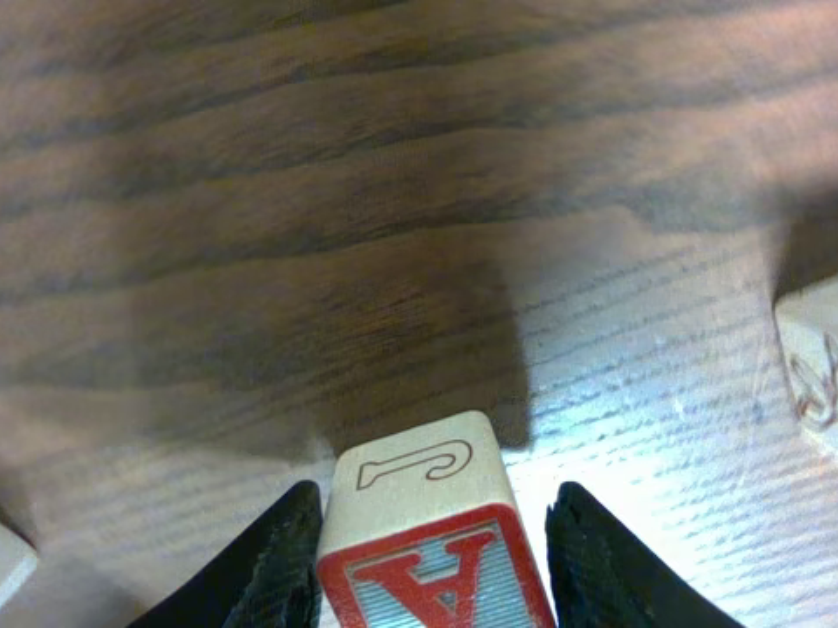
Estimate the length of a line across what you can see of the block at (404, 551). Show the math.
True span ≈ 2.9 cm
Edges: (319, 578), (518, 516)
Apparent span = √((518 - 319)² + (578 - 516)²) = 208 px
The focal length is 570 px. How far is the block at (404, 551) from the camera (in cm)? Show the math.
Distance = focal length × true span / apparent span = 570 × 2.9 / 208 = 7.9 cm
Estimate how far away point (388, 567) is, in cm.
7.9
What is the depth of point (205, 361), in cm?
10.1
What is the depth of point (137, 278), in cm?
9.7
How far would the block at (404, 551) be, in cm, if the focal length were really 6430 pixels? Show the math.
Distance = focal length × true span / apparent span = 6430 × 2.9 / 208 = 89.6 cm
